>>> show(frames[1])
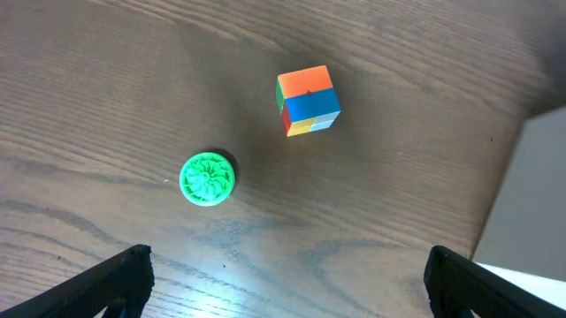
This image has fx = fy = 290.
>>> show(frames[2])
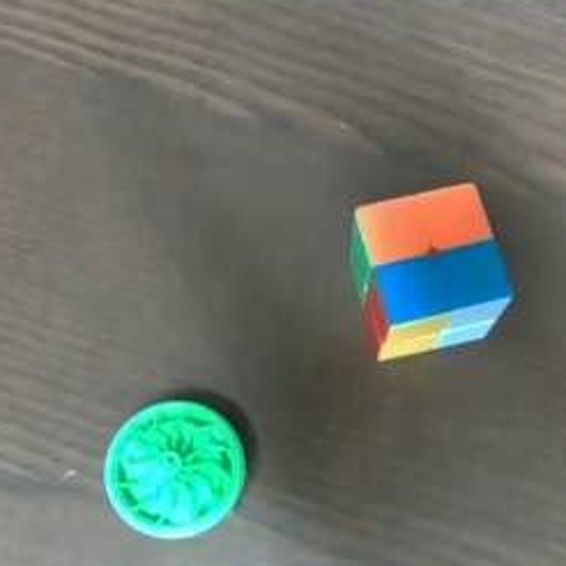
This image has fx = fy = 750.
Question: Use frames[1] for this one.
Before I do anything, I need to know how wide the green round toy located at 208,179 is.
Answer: Maybe 5.2 centimeters.

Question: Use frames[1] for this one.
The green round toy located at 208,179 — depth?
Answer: That's 27.2 centimeters.

